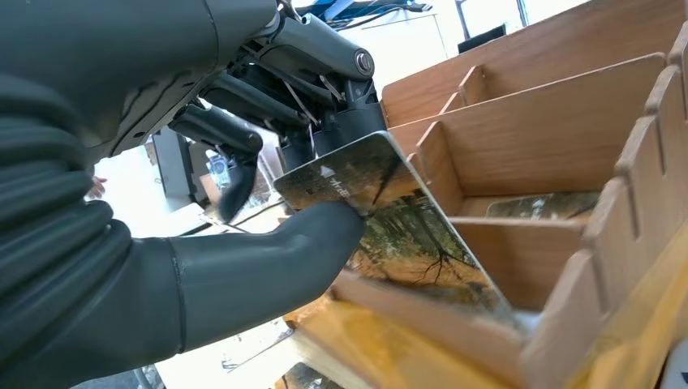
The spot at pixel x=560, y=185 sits 6.7 inches from the camera.
